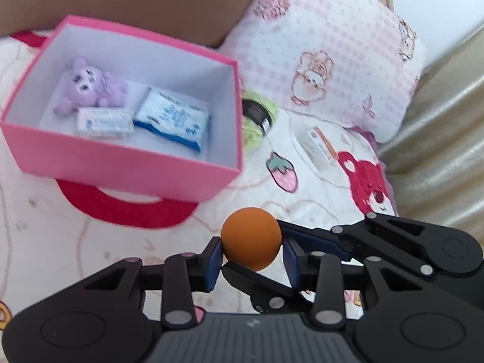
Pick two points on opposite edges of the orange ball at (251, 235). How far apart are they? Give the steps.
True size ≈ 3.6 cm
Edge pixels: (239, 264), (263, 209)
Apparent size = sqrt((263 - 239)^2 + (264 - 209)^2) = 60 px
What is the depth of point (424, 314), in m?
0.053
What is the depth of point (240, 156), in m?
0.300
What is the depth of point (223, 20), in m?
0.453
